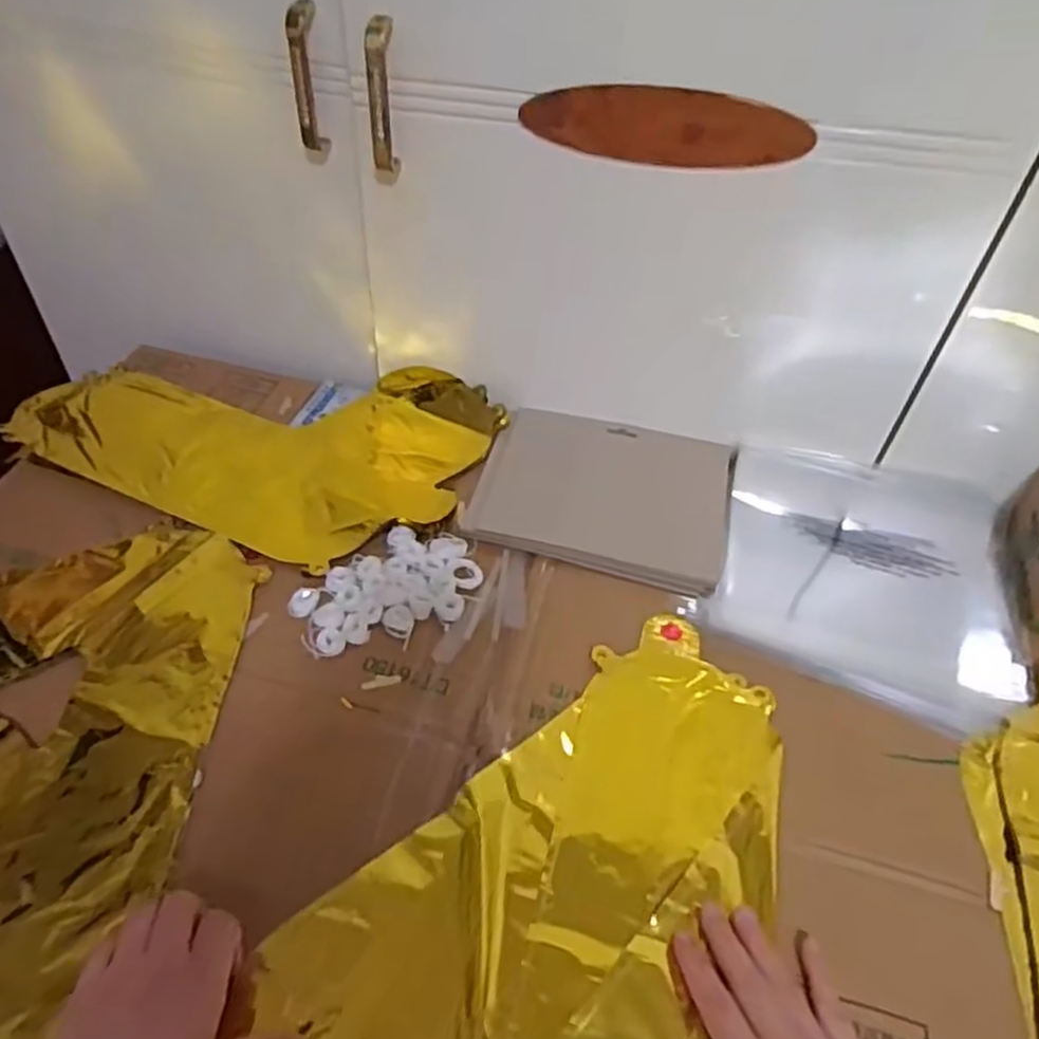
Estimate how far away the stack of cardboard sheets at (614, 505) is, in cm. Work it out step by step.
Edges: (476, 478), (727, 545)
True span ≈ 21.9 cm
Span in the image = √((727 - 476)² + (545 - 478)²) = 260 px
Focal length ≈ 790 px
Distance = focal length × true span / span in the image = 790 × 21.9 / 260 = 66.5 cm
